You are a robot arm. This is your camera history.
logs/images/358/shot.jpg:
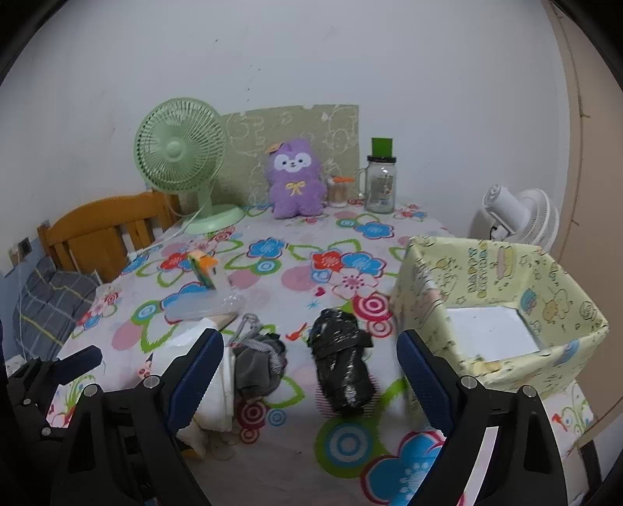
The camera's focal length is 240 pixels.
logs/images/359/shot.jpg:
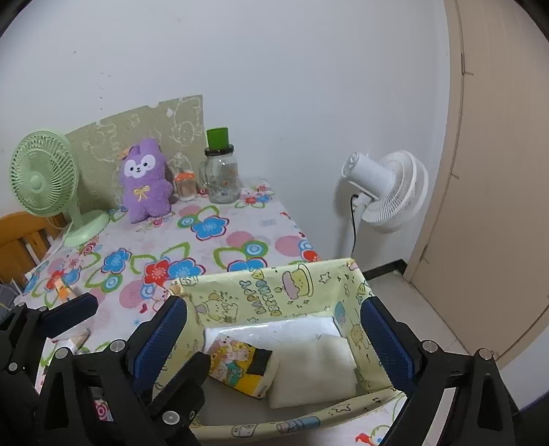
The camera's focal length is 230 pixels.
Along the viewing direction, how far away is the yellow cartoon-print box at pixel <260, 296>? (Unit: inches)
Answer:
9.1 inches or so.
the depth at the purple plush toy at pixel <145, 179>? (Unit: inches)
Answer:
Around 19.3 inches.
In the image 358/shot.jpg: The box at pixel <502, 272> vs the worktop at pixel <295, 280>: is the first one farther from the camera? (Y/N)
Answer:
N
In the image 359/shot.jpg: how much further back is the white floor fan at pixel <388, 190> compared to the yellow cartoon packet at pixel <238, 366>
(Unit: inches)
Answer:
Roughly 17.7 inches farther from the camera.
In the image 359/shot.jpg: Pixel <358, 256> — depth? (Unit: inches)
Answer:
I'd estimate 42.5 inches.
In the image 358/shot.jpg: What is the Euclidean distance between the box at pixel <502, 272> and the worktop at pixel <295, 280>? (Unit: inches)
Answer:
Straight line: 10.9 inches.
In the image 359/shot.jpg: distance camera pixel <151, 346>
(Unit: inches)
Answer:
Somewhere near 2.7 inches.
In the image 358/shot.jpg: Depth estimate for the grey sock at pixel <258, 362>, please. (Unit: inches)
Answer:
About 7.4 inches.
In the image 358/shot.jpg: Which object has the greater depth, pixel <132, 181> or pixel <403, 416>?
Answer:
pixel <132, 181>
